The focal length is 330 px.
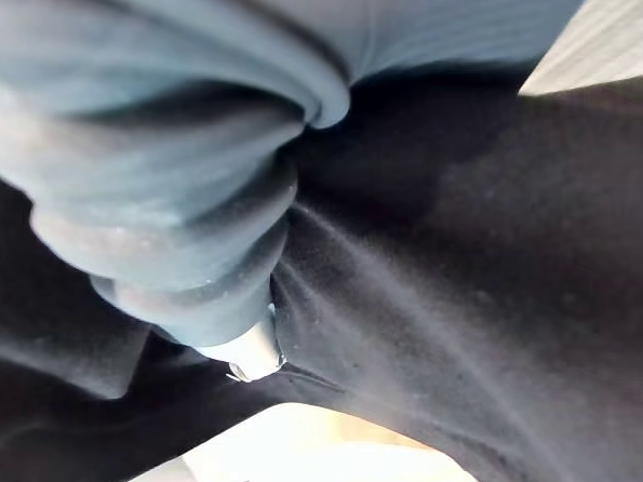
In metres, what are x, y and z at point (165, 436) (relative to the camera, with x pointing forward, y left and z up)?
(0.098, 0.048, -0.061)

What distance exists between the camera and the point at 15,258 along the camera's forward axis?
0.198 feet

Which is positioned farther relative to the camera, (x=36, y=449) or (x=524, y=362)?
(x=36, y=449)

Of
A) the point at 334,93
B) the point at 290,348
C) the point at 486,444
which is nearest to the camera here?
the point at 334,93

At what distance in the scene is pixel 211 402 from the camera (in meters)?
0.11

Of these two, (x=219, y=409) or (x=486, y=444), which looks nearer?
(x=486, y=444)

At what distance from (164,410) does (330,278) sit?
7.2 cm

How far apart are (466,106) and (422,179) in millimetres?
15

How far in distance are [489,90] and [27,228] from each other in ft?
0.29

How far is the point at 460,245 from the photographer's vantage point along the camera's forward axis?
0.204ft

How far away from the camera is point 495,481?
3.05 inches

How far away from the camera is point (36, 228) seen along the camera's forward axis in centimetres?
4.8

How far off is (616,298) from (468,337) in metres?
0.02

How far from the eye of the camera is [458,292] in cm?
6.1

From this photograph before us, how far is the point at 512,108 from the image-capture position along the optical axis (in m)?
0.06

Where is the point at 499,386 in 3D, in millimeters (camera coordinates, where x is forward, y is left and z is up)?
(59, -33, -27)

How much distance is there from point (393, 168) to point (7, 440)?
0.371 feet

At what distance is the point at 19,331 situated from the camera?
0.06m

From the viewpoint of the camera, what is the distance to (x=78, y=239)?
47 mm

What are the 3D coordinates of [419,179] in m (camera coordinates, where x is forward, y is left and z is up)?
(0.066, -0.019, 0.012)

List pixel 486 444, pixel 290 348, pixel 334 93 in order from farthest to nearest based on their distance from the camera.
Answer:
pixel 290 348 → pixel 486 444 → pixel 334 93

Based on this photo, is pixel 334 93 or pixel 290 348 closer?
pixel 334 93

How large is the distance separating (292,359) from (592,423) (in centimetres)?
7.3
